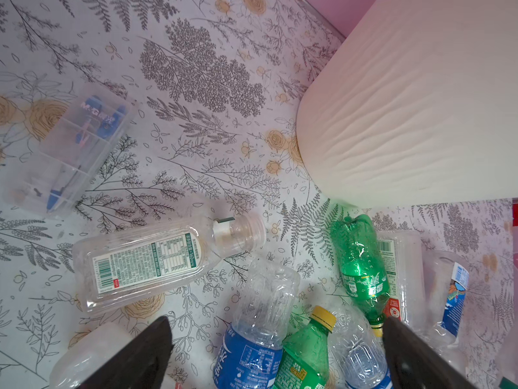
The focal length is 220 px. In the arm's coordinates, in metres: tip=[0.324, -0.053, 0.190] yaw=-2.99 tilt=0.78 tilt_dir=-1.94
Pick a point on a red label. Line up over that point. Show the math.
Red label: pixel (392, 308)
Where the gripper would land: (207, 279)
Error right in the image ≈ 0.256 m
Error up in the image ≈ -0.049 m
Image right, in the arm's axes = (cos(yaw), sin(yaw)) = (cos(-2.99), sin(-2.99)) = (-0.989, -0.151)
Image up, in the arm's axes = (-sin(yaw), cos(yaw)) = (0.151, -0.989)
Move = error right · image right + error up · image up = 0.256 · (-0.989, -0.151) + (-0.049) · (0.151, -0.989) = (-0.261, 0.010) m
New position = tip + move = (0.324, -0.053) + (-0.261, 0.010) = (0.063, -0.043) m
Distance to move = √((-0.261)² + 0.010²) = 0.261 m
Already lined up (within 0.02 m)? 0.261 ≥ 0.02, so no
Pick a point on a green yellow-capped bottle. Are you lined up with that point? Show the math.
Green yellow-capped bottle: pixel (303, 368)
Where the gripper would land: (207, 279)
Error right in the image ≈ 0.097 m
Error up in the image ≈ -0.087 m
Image right, in the arm's axes = (cos(yaw), sin(yaw)) = (cos(-2.99), sin(-2.99)) = (-0.989, -0.151)
Image up, in the arm's axes = (-sin(yaw), cos(yaw)) = (0.151, -0.989)
Move = error right · image right + error up · image up = 0.097 · (-0.989, -0.151) + (-0.087) · (0.151, -0.989) = (-0.109, 0.071) m
New position = tip + move = (0.324, -0.053) + (-0.109, 0.071) = (0.215, 0.018) m
Distance to move = √((-0.109)² + 0.071²) = 0.130 m
Lined up (within 0.02 m)? 0.130 ≥ 0.02, so no
